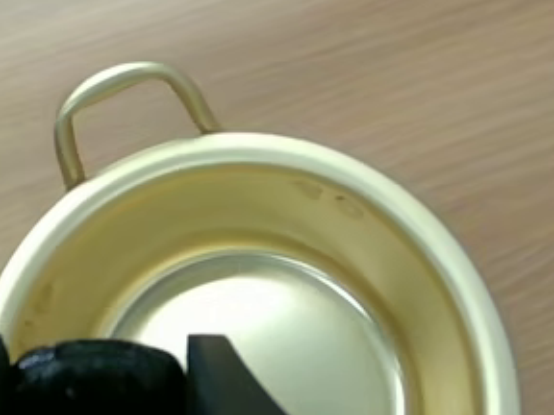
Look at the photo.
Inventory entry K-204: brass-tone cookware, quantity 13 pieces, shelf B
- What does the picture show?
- An empty gold-colored metal pot with a loop handle sits on a wood-grain surface, with dark gripper parts at the bottom edge.
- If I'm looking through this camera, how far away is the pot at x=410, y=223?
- 247 millimetres
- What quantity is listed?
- 13 pieces
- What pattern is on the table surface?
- wood grain
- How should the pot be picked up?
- grip it by its loop handle
